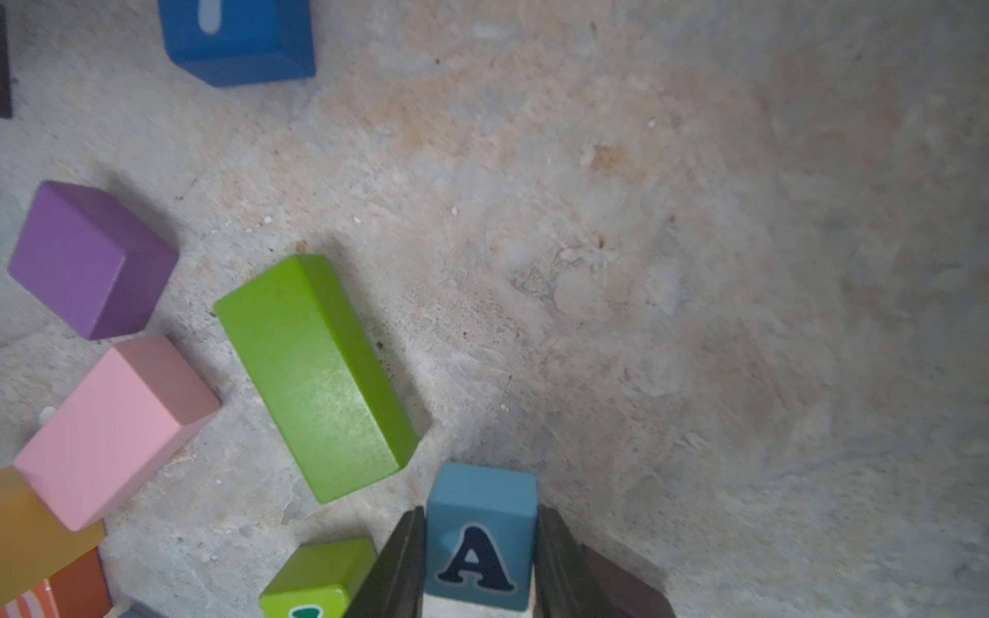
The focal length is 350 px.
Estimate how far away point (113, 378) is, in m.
0.10
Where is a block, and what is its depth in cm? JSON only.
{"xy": [482, 490], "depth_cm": 9.0}
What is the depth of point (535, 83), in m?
0.09
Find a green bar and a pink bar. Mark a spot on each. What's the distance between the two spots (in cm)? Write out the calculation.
Green bar: at (315, 375), depth ≈ 9.5 cm
Pink bar: at (112, 428), depth ≈ 10.8 cm
Difference across the image ≈ 7.2 cm
Depth difference = 10.8 − 9.5 = 1.3 cm
Distance = √(difference across the image² + depth difference²) = √(7.2² + 1.3²) = 7.3 cm
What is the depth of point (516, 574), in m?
0.08
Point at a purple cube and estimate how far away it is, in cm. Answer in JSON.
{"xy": [91, 257], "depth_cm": 9.8}
